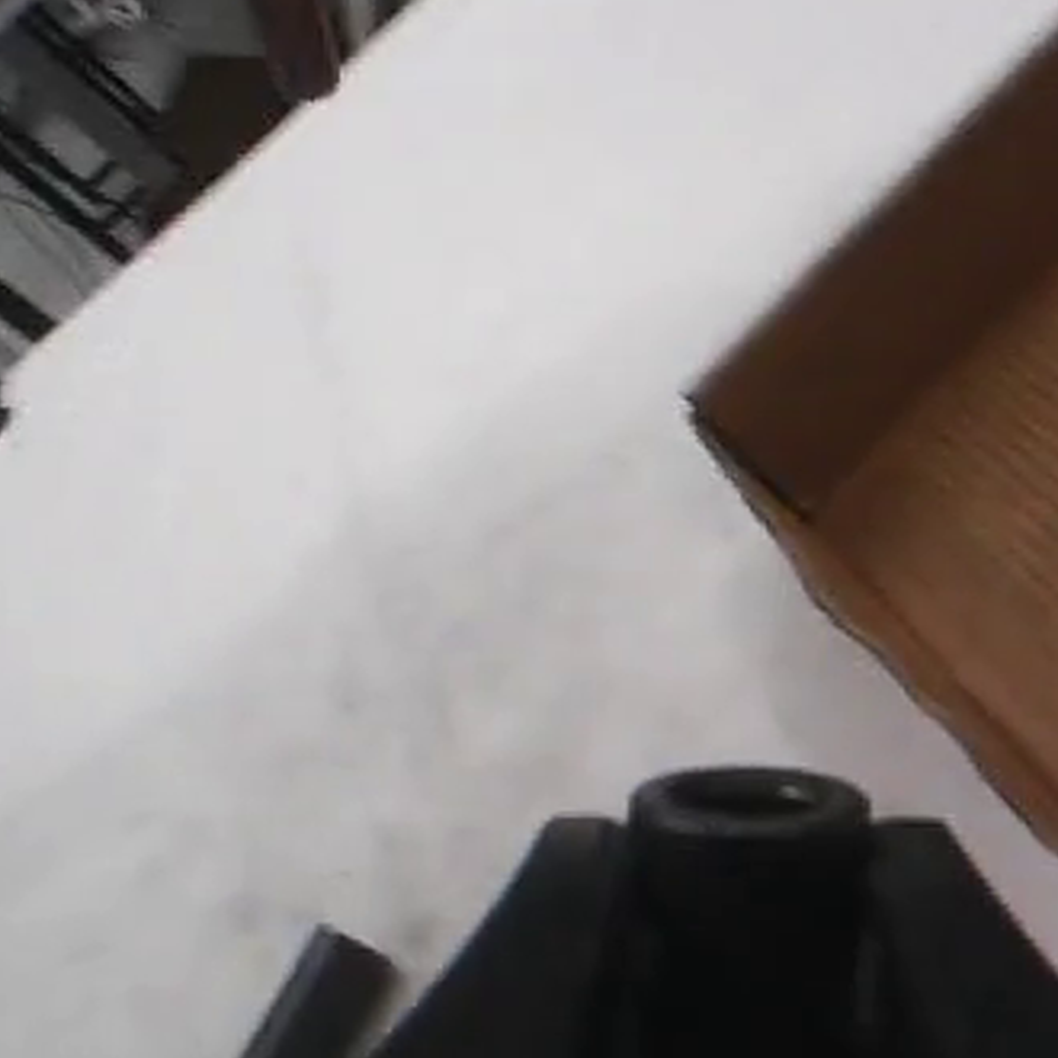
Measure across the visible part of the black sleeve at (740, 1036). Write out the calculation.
Physical size: about 1.5 cm
Endpoints: (634, 1034), (856, 1039)
Size in pixels = sqrt((856 - 634)^2 + (1039 - 1034)^2) = 222 px
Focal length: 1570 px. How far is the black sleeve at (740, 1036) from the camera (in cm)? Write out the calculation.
Depth = focal length * physical size / size in pixels = 1570 * 1.5 / 222 = 10.6 cm
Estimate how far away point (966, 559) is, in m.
0.319
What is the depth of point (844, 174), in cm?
43.3
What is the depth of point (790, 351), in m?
0.338
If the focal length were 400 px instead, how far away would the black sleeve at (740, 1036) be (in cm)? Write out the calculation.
Depth = focal length * physical size / size in pixels = 400 * 1.5 / 222 = 2.7 cm
